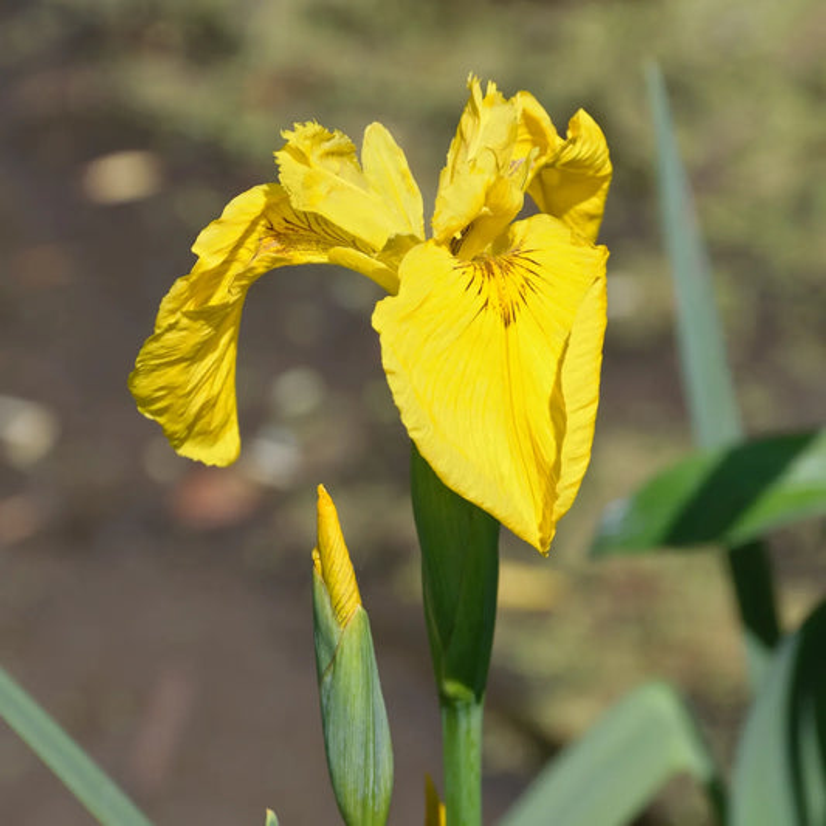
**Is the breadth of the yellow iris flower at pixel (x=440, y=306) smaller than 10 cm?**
yes

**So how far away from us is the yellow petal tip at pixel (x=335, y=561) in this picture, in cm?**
The range from the camera to the yellow petal tip at pixel (x=335, y=561) is 32.3 cm.

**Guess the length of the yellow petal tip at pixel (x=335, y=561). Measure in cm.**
The longest visible dimension of the yellow petal tip at pixel (x=335, y=561) is 2.5 cm.

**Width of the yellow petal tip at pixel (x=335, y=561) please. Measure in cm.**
The breadth of the yellow petal tip at pixel (x=335, y=561) is about 0.6 cm.

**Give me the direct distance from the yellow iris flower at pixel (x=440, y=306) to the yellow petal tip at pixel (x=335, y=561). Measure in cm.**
The segment joining the yellow iris flower at pixel (x=440, y=306) and the yellow petal tip at pixel (x=335, y=561) has a length of 4.9 cm.

